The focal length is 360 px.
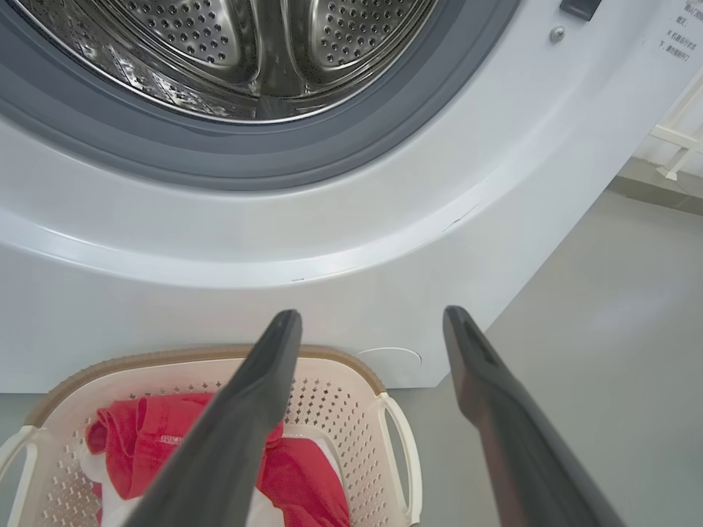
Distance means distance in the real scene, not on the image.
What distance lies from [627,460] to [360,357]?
48.1cm

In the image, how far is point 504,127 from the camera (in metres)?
0.228

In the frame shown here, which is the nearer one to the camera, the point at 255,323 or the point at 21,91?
the point at 21,91

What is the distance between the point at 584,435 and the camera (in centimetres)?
51.0

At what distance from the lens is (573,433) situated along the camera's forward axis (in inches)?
19.90

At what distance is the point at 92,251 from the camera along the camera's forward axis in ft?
0.840

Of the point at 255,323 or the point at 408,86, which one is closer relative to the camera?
the point at 408,86

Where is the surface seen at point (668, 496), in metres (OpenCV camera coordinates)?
(0.481, 0.356, 0.466)

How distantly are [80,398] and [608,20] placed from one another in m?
0.440

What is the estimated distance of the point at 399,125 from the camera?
0.723 ft

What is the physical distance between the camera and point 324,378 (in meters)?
0.366

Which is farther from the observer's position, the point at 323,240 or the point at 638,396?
the point at 638,396

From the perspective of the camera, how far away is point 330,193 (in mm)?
253

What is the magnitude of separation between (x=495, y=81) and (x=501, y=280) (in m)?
0.173

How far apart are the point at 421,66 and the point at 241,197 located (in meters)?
0.140

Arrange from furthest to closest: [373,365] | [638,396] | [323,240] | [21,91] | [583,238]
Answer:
[583,238]
[638,396]
[373,365]
[323,240]
[21,91]

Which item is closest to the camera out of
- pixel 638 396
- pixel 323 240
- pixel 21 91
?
pixel 21 91

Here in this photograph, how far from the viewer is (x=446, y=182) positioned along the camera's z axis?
0.252 meters

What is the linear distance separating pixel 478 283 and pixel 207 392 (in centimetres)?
27.5

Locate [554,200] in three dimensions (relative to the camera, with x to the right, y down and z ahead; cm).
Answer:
(15.1, -4.8, 25.4)

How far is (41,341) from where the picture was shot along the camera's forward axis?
305 millimetres

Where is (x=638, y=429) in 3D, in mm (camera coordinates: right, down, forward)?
(485, 282, 540)

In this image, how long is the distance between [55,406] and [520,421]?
0.333 metres
